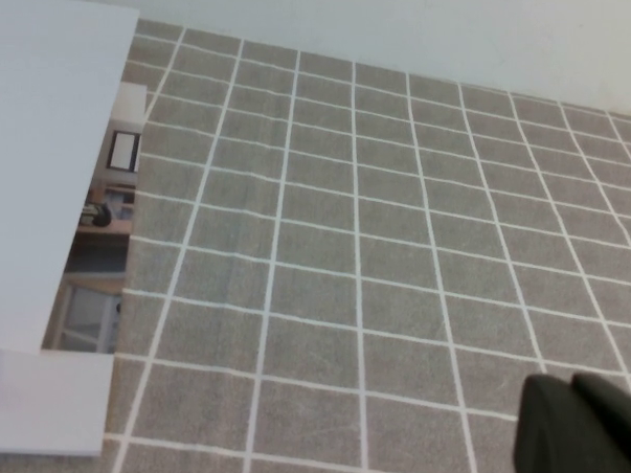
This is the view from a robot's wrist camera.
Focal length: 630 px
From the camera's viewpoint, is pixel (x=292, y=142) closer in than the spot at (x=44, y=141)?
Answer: nope
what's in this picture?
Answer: a grey surface with a grid of white lines, with flat white pieces and part of a picture-like scene along the left side and a dark blurry shape in the bottom right corner.
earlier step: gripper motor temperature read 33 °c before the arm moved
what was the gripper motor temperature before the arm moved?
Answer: it was 33 °c.
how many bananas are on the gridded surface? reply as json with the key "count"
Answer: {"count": 0}
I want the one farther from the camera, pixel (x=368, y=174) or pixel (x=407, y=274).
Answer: pixel (x=368, y=174)
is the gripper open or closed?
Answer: i can't tell, since only a dark shape at the bottom right corner might be part of it.
